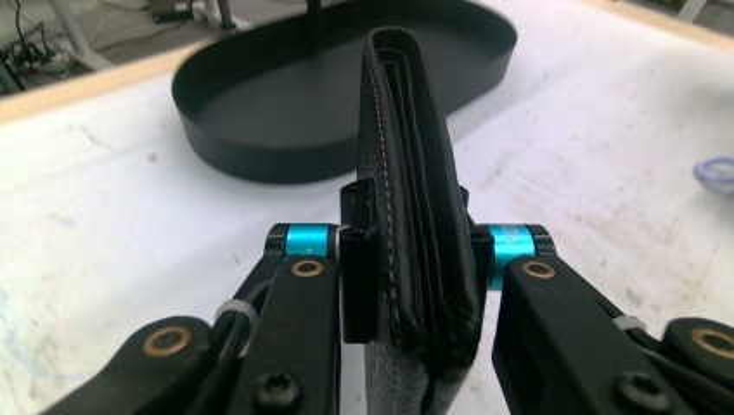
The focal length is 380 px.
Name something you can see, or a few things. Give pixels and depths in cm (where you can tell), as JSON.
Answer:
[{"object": "black oval tray", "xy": [284, 102], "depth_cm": 28.5}, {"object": "wallet", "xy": [416, 217]}]

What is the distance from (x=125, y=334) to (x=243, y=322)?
129mm

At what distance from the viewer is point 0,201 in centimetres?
20.7

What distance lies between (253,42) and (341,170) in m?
0.15

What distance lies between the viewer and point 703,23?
215.8 cm

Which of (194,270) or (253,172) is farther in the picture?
(253,172)

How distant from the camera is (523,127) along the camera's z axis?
11.14 inches

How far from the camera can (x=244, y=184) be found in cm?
22.6

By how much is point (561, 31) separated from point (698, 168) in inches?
8.69

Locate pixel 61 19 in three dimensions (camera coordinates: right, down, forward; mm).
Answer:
(-1076, -662, 1314)

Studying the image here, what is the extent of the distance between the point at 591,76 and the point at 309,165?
287mm

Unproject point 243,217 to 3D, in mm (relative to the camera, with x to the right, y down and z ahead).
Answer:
(-69, 5, 210)

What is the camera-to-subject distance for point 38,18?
5.188 feet

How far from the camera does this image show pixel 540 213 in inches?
8.83

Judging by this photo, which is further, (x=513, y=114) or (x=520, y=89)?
(x=520, y=89)

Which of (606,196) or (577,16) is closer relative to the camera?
(606,196)

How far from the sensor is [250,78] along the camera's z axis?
0.30 m

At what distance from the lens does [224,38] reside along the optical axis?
280mm
